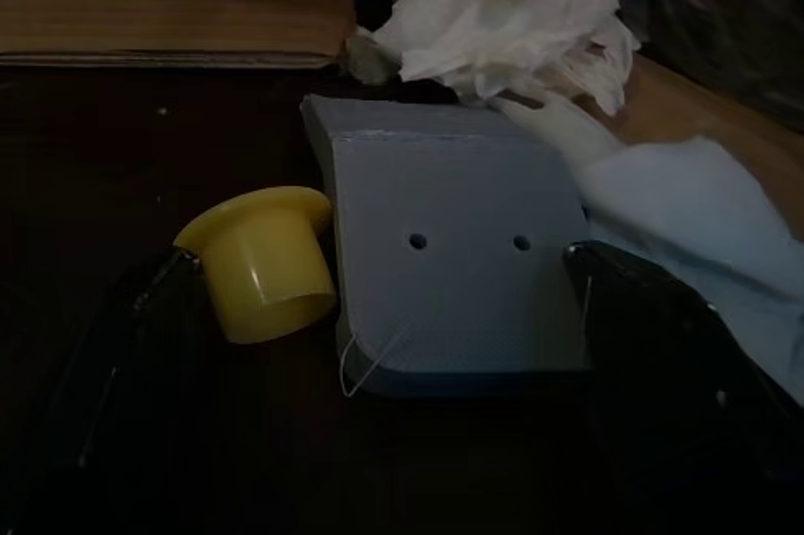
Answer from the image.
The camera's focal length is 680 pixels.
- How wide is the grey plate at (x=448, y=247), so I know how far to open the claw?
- 4.5 centimeters
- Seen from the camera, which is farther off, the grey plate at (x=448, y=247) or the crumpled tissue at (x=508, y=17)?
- The crumpled tissue
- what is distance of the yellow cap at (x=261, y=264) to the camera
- 11.0 centimeters
